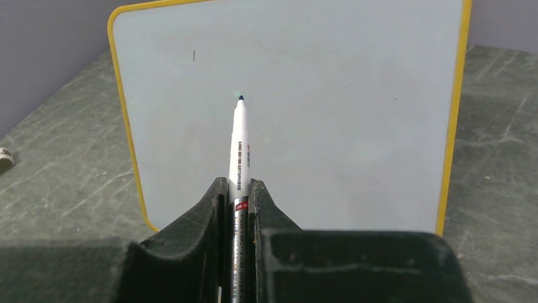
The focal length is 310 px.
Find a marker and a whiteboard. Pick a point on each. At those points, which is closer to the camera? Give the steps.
Marker: at (234, 298), depth ≈ 9.9 cm
Whiteboard: at (334, 49), depth ≈ 28.2 cm
Depths: 9.9 < 28.2
Closer: marker
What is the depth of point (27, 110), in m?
0.695
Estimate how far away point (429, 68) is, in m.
0.265
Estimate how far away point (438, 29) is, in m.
0.254
